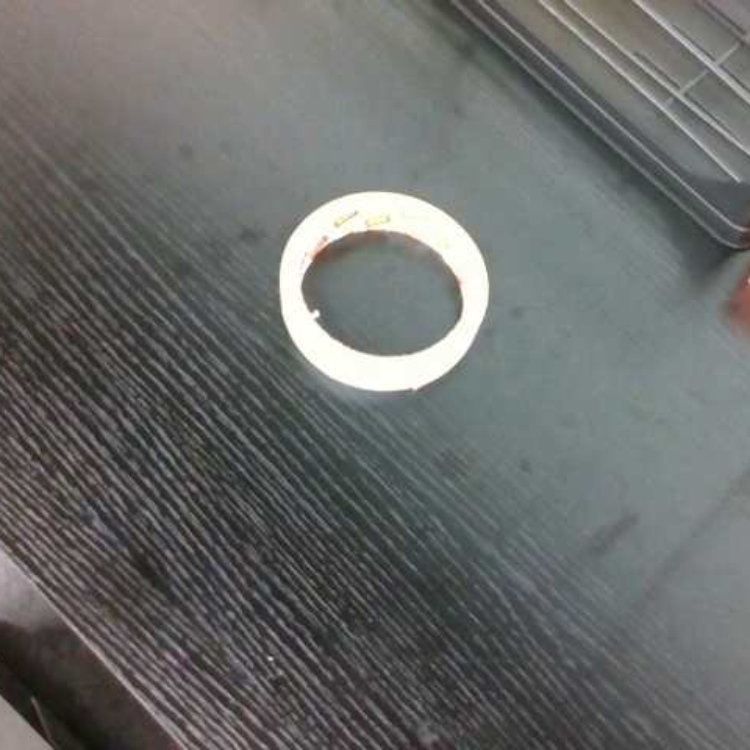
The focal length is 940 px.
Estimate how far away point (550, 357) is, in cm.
44.7
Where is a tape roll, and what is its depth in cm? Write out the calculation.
Location: (383, 292)
Endpoints: (280, 292), (488, 292)
Apparent size = 488 - 280 = 208 px
Real size: about 9.5 cm
Depth = focal length * real size / apparent size = 940 * 9.5 / 208 = 42.9 cm
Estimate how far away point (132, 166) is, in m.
0.445
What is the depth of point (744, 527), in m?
0.431
